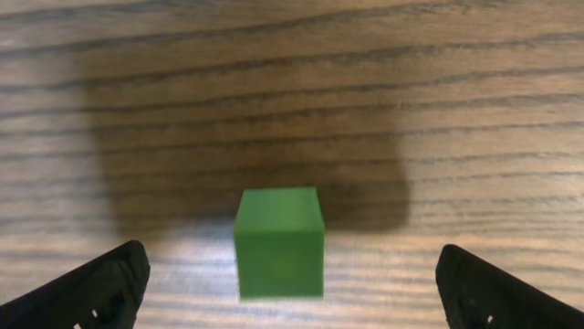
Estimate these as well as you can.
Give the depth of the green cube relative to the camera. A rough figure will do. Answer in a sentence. It's 9 cm away.
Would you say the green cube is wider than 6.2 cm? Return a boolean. false
